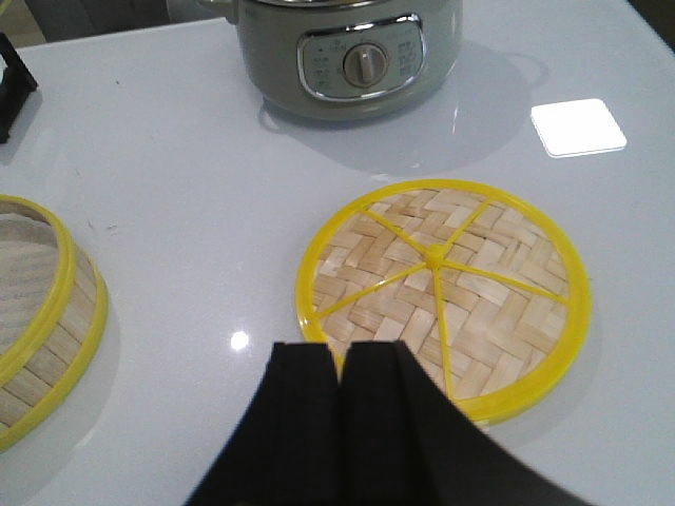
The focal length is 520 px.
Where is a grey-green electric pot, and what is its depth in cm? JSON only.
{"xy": [324, 58], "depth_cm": 47.8}
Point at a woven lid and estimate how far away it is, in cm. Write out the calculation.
Location: (450, 268)
Endpoints: (318, 234), (580, 344)
Size in pixels = sqrt((580 - 318)^2 + (344 - 234)^2) = 284 px
True size: about 21.5 cm
Distance from the camera = focal length * true size / size in pixels = 520 * 21.5 / 284 = 39.4 cm
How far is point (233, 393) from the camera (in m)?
0.383
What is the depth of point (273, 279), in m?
0.444
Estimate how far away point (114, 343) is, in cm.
42.2
